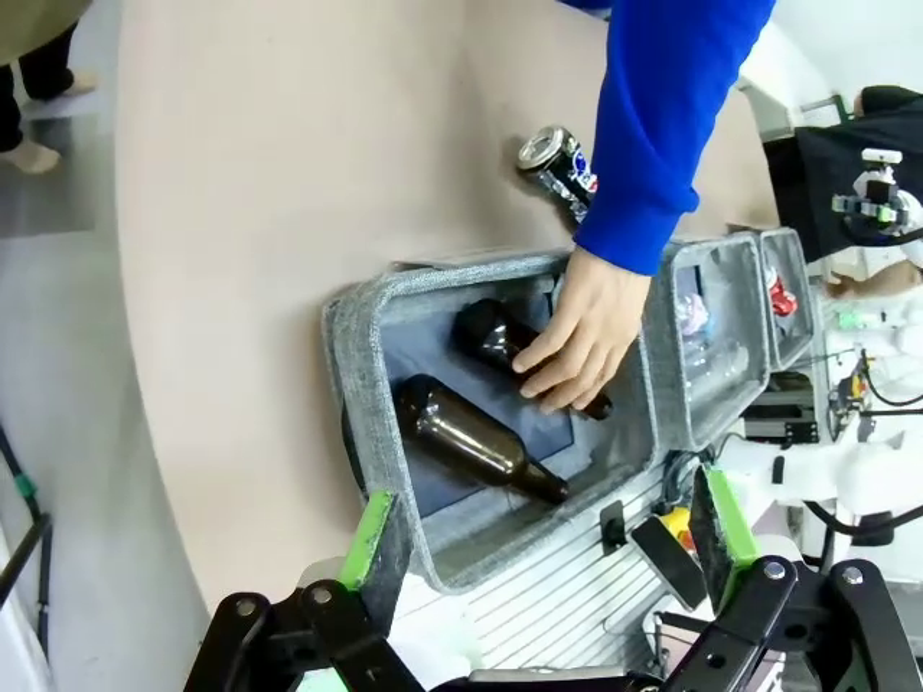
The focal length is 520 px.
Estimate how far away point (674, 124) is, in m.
0.335
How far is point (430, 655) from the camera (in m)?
0.572
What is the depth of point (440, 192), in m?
0.457
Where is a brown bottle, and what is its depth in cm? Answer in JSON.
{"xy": [437, 418], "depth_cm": 38.8}
